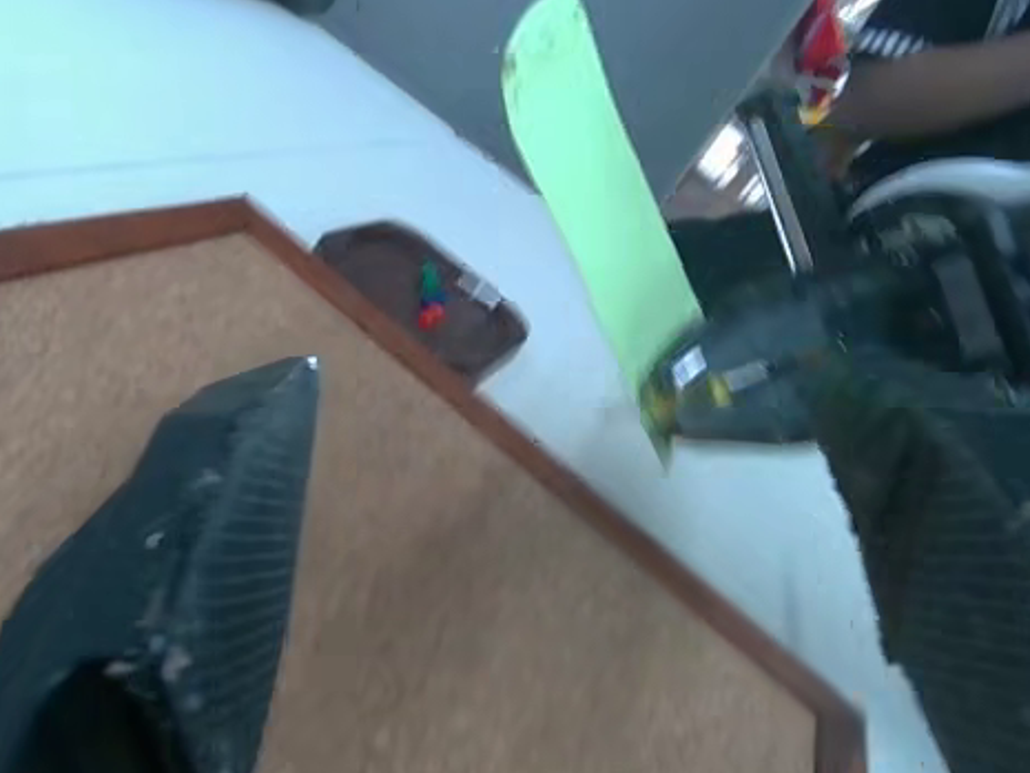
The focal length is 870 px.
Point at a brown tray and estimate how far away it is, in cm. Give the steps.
Pixel: (382, 255)
Opposite edges: (354, 229), (506, 355)
Size in the image = √((506 − 354)² + (355 − 229)²) = 197 px
Real size ≈ 9.0 cm
Depth = focal length × real size / size in the image = 870 × 9.0 / 197 = 39.7 cm
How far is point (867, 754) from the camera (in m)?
0.281
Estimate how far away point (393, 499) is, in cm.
25.4
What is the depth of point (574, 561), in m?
0.281
